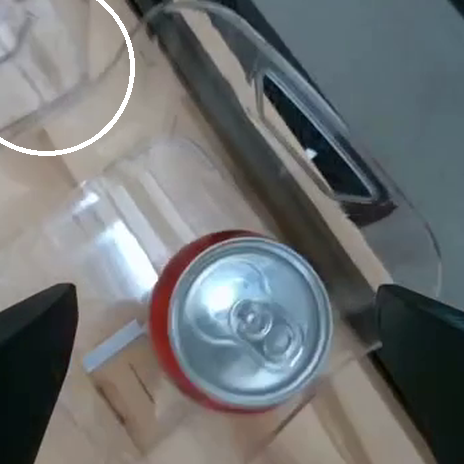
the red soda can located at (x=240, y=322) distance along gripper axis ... 2.3 centimeters
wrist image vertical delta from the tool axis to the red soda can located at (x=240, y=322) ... down by 2.0 centimeters
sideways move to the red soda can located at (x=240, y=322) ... right by 0.6 centimeters
